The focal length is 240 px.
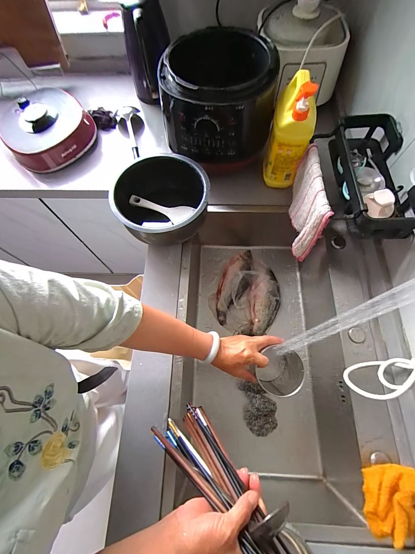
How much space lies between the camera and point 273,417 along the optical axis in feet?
2.08

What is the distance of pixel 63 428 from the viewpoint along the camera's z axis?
0.29 metres

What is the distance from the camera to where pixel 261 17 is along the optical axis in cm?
74.5

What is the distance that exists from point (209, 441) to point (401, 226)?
526mm

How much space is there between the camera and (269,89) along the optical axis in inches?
20.98

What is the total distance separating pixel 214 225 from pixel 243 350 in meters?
0.49

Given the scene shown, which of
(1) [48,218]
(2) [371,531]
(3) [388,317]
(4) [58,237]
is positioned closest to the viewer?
(2) [371,531]

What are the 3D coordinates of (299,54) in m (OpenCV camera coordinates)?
(0.256, -0.616, 0.669)

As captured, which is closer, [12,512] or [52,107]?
[12,512]

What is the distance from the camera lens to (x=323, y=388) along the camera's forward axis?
2.156 feet

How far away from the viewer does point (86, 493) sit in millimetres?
495

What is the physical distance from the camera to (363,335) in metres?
0.54

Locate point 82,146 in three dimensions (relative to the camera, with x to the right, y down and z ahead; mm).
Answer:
(-403, -423, 781)

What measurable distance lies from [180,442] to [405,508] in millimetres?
383

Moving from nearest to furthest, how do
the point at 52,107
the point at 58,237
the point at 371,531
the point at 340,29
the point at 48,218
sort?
the point at 371,531
the point at 340,29
the point at 52,107
the point at 48,218
the point at 58,237

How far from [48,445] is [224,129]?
0.63 m

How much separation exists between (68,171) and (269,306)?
79.4 centimetres

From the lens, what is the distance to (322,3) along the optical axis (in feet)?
2.09

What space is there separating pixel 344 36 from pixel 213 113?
0.51 metres

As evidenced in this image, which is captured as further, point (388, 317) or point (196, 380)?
point (196, 380)

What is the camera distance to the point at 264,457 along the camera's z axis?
63.0 centimetres

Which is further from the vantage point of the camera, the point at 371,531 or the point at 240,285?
the point at 240,285

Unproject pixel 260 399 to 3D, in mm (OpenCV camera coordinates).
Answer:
(143, 326, 644)
